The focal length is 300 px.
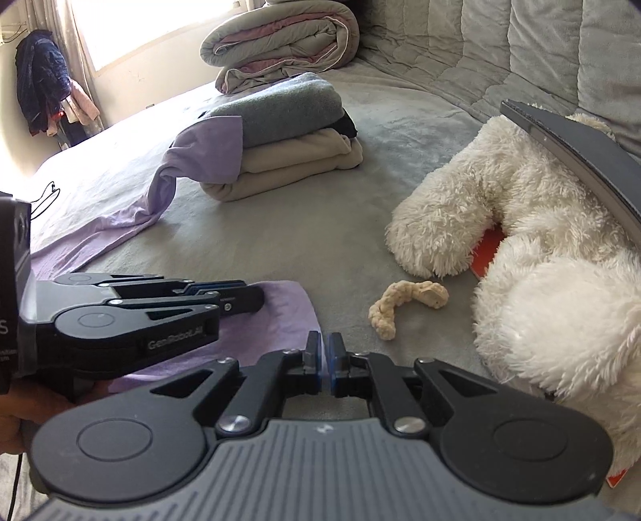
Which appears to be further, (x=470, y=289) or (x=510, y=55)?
(x=510, y=55)

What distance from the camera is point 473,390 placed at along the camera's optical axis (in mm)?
70

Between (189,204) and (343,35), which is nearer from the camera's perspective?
(189,204)

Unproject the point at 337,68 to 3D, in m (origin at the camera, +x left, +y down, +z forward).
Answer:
(-0.047, -0.609, 0.773)

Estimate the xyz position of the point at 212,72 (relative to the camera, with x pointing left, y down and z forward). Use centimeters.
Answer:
(89.4, -158.5, 193.6)

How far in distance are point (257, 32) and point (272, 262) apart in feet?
2.866

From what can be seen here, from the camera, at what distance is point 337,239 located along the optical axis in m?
0.258

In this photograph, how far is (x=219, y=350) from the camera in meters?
0.183

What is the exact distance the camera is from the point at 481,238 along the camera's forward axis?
199 mm

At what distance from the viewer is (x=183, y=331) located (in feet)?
0.399

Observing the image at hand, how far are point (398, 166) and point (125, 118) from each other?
9.062 feet

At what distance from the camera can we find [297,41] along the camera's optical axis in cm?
74.1

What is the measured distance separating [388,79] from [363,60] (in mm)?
343

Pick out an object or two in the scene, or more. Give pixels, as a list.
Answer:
- small rope toy (400, 301)

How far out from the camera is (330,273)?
233mm

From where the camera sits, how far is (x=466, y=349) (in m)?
0.168

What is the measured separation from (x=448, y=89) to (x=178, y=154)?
419 mm

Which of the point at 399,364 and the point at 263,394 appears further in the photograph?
the point at 399,364
